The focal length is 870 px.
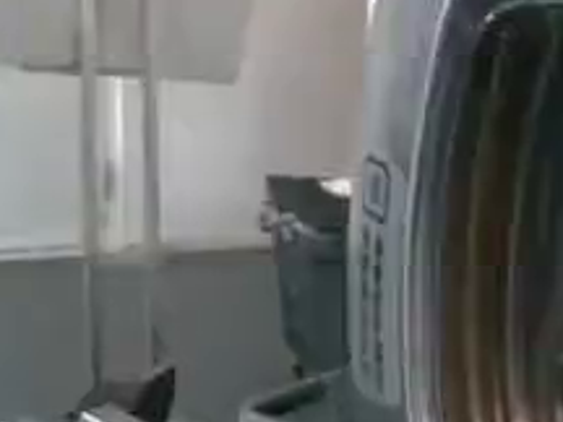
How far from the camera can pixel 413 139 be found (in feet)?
0.928

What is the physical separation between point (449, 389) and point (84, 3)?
1.168 metres

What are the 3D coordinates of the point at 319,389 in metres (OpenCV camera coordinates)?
(0.054, 0.244, 1.196)

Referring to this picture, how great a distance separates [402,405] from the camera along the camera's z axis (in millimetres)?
294

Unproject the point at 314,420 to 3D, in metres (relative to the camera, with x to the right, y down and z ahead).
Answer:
(0.043, 0.262, 1.094)

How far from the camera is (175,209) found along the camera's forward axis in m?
3.394

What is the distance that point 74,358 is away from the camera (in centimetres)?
207.9

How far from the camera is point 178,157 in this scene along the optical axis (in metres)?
3.367

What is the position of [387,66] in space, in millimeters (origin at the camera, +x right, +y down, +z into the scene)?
(37, -50, 297)

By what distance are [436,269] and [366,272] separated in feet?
0.103

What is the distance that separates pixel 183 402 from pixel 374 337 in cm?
152.7

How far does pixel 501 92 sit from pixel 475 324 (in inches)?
3.09

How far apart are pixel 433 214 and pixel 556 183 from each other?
47 millimetres

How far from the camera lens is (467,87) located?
0.278 metres

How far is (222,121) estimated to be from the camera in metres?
3.403

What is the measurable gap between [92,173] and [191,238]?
204.2 centimetres

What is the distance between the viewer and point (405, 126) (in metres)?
0.286

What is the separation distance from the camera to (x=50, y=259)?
335.1 cm
